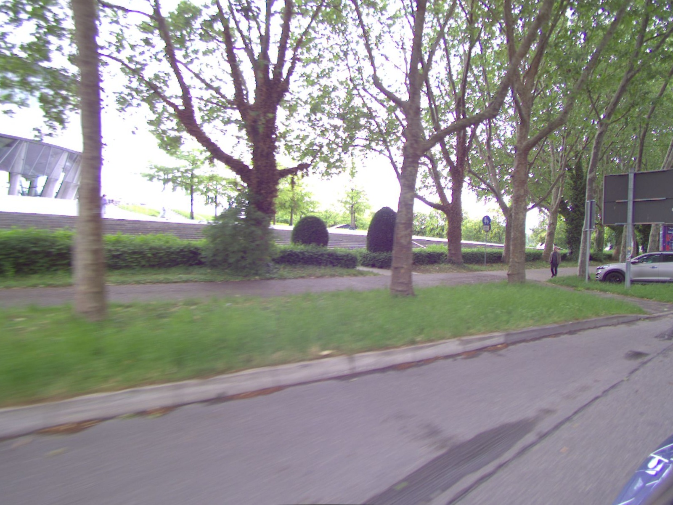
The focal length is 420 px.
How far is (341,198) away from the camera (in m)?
51.6

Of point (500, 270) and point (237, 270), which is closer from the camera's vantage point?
point (237, 270)

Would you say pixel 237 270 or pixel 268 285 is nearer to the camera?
pixel 268 285

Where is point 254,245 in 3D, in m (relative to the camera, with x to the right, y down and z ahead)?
(-2.80, -0.24, 14.13)

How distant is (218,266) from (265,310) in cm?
721

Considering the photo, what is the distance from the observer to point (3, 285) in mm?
9724

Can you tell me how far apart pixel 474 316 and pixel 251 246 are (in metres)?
8.74

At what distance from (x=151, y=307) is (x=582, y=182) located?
4160cm

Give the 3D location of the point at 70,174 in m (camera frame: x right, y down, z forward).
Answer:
(-43.19, -12.23, 66.60)

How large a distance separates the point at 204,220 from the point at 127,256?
2.79 m

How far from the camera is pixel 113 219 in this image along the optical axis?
24314 millimetres

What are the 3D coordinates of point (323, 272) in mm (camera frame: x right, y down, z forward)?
(-539, 772, 16623)

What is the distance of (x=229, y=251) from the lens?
47.0ft

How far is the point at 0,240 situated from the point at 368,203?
50312 millimetres

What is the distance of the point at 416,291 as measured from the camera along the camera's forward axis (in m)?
11.3

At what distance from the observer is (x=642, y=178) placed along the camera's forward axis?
15.8 metres

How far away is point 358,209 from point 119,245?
4632 cm

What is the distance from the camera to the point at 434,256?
25.8 metres

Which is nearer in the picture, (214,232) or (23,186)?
(214,232)

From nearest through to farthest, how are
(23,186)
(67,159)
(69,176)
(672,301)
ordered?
(672,301), (67,159), (69,176), (23,186)

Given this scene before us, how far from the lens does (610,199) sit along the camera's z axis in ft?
54.7

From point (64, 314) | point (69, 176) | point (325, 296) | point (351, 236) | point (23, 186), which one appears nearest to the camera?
point (64, 314)

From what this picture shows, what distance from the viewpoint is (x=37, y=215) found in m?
21.8
